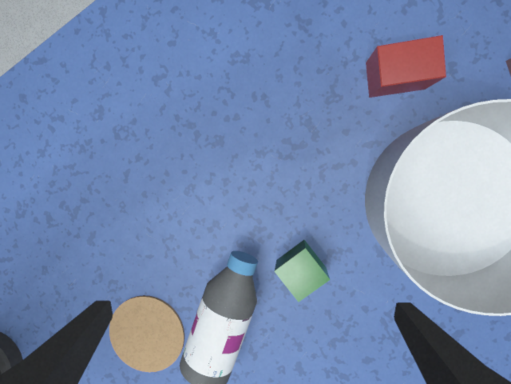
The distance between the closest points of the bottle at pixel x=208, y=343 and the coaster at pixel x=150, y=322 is 1.5cm.
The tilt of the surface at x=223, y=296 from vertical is 58 deg.
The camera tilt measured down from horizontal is 82 deg.
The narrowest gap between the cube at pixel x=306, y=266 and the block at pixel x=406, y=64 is 16.4cm.
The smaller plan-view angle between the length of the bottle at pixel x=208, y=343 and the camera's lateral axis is 71 deg.
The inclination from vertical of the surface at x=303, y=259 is 90 deg.
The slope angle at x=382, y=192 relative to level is 90 deg.
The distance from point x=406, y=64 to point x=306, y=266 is 20.5cm.
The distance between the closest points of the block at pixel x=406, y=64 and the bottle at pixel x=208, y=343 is 20.3cm.
